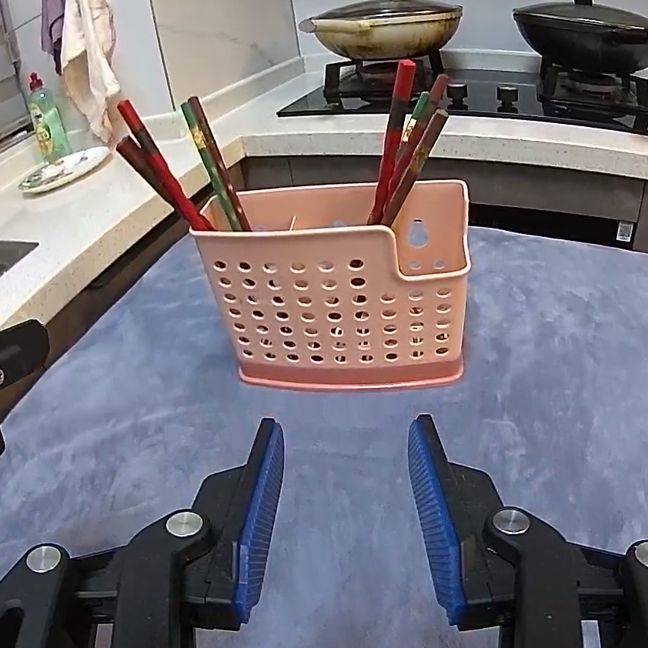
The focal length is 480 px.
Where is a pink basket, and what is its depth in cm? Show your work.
Position in the image: (327, 300)
Edges: (214, 291), (466, 282)
Span in the image = √((466 - 214)² + (291 - 282)²) = 252 px
Real span ≈ 17.8 cm
Distance from the camera = focal length · real span / span in the image = 480 · 17.8 / 252 = 33.9 cm
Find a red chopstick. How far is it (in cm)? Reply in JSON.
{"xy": [151, 158], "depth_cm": 26.4}
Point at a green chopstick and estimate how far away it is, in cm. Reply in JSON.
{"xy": [195, 130], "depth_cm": 31.5}
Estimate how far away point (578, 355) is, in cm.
37.4
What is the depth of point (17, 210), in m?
0.70
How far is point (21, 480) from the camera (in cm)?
32.1
